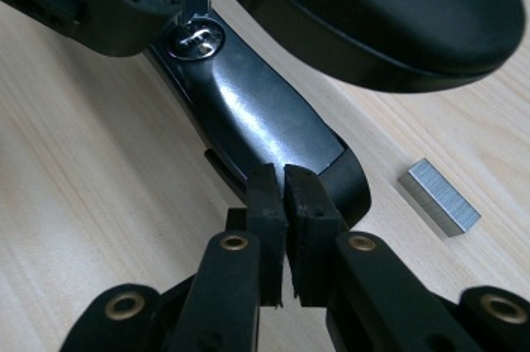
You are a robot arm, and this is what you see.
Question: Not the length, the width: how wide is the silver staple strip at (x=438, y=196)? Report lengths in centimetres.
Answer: 1.6 cm

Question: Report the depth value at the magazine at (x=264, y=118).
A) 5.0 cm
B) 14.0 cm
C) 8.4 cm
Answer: B

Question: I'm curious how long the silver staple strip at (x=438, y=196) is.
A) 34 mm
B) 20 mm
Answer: A

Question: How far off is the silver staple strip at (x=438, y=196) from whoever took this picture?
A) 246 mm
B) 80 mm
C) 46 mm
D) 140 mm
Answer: D

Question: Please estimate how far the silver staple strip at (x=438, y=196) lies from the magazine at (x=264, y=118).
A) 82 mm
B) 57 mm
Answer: A

